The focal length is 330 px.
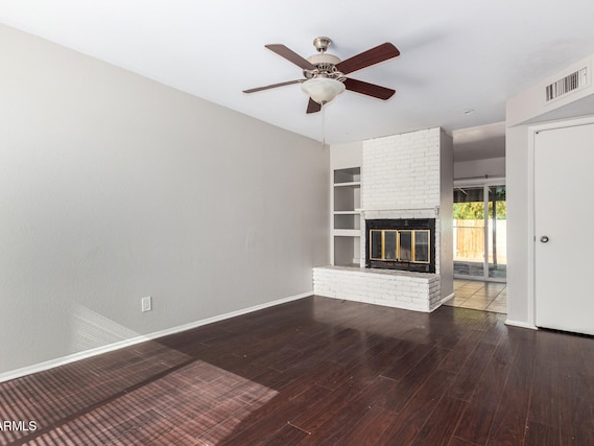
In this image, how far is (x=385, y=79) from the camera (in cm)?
320

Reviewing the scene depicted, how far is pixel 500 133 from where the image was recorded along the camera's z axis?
5.08 m

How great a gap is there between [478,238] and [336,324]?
4.61 metres

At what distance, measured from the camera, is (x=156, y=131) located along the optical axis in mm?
3332

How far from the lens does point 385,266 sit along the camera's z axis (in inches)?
208

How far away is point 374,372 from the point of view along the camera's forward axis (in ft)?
8.38

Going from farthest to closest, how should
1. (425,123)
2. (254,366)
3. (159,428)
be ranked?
(425,123) > (254,366) > (159,428)

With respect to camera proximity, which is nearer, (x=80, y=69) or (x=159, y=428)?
(x=159, y=428)

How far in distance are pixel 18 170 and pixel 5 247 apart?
57cm

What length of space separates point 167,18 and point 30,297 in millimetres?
2286

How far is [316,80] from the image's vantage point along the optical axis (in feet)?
7.89

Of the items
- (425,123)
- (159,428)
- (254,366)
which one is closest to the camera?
(159,428)

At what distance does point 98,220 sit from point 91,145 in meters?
0.65

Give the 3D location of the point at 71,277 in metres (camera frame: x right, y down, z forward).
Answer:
(-1.86, 0.45, 2.73)

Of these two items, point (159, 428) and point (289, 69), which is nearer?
point (159, 428)

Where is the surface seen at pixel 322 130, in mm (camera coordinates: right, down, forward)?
(373, -1386, 4946)

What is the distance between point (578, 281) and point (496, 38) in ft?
8.61

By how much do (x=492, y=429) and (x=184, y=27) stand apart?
3.23m

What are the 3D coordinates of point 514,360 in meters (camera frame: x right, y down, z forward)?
(1.82, 1.15, 2.78)

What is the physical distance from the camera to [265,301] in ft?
15.1

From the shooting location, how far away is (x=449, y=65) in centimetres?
294

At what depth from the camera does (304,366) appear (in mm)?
2668

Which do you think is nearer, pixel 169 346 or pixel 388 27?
pixel 388 27
